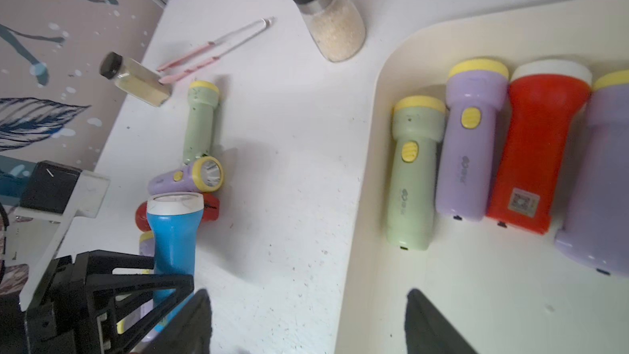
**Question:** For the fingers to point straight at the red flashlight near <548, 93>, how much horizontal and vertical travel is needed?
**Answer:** I'd say 17.0 cm to the right and 3.6 cm up.

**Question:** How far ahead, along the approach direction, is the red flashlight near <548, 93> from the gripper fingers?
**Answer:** Approximately 12.8 cm.

